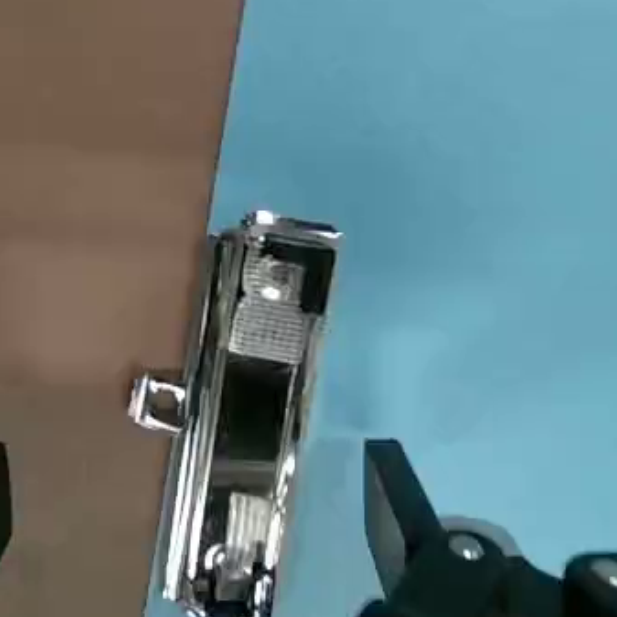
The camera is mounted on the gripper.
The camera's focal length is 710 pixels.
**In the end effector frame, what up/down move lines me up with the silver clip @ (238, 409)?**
1.0 cm up.

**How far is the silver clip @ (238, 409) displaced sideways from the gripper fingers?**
1.0 cm right.

